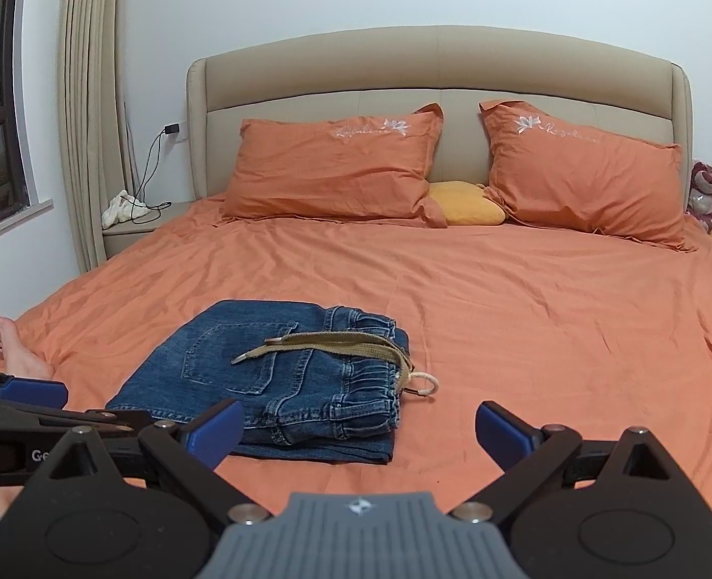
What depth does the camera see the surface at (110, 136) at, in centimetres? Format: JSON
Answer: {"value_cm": 131.0}
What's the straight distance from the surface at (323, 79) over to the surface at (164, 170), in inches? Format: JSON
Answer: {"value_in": 32.1}
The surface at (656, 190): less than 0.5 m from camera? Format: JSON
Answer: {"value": false}
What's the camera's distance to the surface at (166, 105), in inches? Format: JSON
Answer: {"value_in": 50.1}
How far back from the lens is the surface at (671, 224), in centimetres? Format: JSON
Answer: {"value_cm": 69.7}
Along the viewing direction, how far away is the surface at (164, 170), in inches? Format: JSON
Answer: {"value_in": 55.0}
